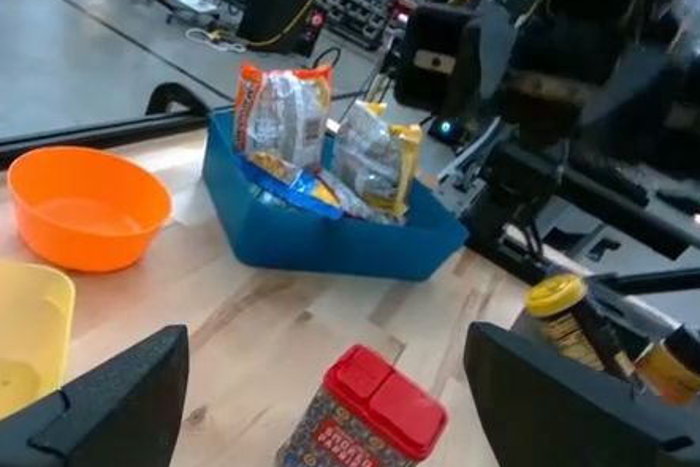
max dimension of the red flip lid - 6.4 cm.
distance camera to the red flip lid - 26.9 cm.
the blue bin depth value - 45.2 cm.
